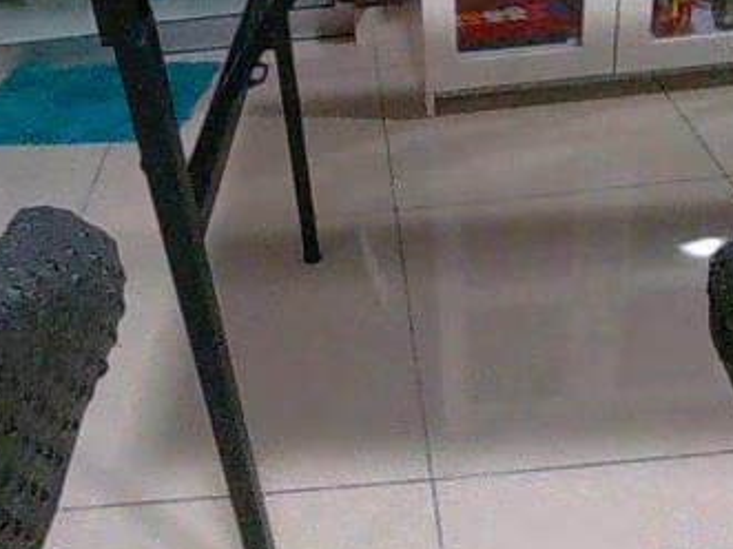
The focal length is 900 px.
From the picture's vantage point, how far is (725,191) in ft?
4.669

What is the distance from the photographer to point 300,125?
121.0cm

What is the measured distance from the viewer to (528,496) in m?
1.032

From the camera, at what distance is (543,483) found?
1.043 m

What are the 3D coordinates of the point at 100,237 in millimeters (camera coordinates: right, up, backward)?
(-30, 4, -102)

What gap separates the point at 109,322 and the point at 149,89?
1.724 feet

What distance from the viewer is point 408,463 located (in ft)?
3.526

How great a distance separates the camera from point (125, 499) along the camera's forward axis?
3.478 feet

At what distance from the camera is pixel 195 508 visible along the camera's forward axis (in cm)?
104.3

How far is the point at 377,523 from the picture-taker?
3.339 feet

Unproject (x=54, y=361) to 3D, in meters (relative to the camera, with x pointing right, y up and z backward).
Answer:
(-0.029, -0.008, -0.085)

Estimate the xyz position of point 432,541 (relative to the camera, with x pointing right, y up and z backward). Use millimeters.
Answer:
(70, -281, -997)

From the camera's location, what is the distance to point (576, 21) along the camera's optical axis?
1600 mm

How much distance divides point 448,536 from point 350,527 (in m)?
0.106
